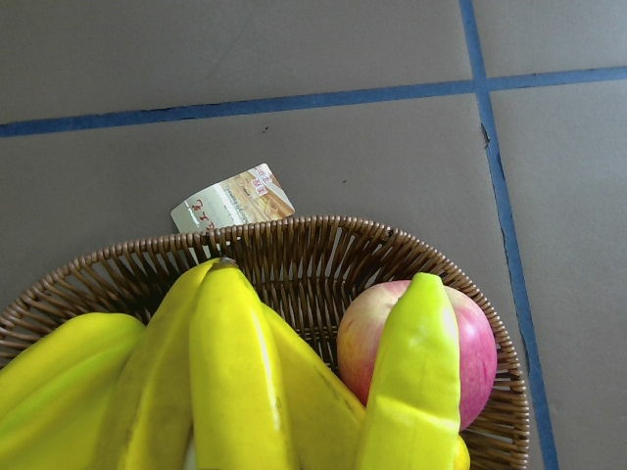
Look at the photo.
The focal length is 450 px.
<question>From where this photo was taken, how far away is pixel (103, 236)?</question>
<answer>Around 29.3 centimeters.</answer>
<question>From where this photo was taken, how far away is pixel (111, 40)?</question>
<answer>Around 31.2 centimeters.</answer>
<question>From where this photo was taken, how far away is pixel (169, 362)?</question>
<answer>Around 20.4 centimeters.</answer>
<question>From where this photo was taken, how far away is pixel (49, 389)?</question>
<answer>Around 20.9 centimeters.</answer>
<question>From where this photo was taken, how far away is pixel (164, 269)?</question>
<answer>Around 26.4 centimeters.</answer>
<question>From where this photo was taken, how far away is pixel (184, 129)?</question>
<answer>Around 30.7 centimeters.</answer>
